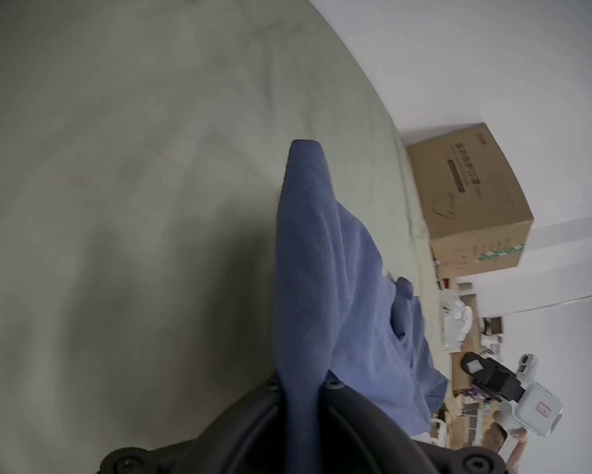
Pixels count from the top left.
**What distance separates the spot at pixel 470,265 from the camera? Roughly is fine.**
103 centimeters

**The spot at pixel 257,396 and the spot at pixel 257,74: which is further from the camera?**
The spot at pixel 257,74

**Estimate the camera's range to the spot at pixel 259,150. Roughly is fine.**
17 centimeters

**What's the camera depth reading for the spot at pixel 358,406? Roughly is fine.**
6 centimeters

